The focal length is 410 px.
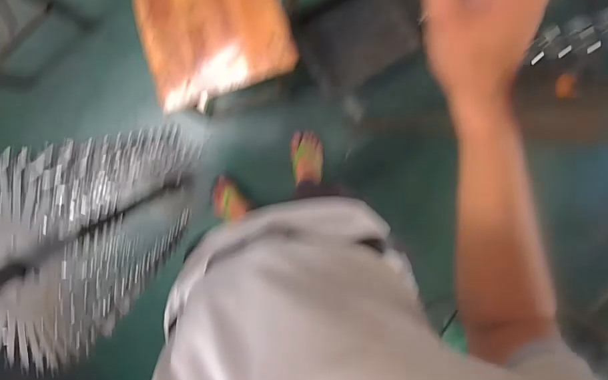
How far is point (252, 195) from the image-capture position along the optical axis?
1472mm

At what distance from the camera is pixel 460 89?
241 mm

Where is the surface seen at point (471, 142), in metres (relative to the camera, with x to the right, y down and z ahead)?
(0.120, -0.033, 0.276)

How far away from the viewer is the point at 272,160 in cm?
143.4

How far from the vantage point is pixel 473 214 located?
30.8cm

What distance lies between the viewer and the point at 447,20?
0.215m

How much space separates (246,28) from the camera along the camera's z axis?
825mm

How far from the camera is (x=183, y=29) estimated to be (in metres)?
0.818

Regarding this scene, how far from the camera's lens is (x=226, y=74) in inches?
32.94

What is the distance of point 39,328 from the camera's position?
330mm

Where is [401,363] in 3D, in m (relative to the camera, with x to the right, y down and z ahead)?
(0.054, 0.096, 0.209)

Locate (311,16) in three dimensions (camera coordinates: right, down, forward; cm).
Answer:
(2.0, -44.0, 98.3)
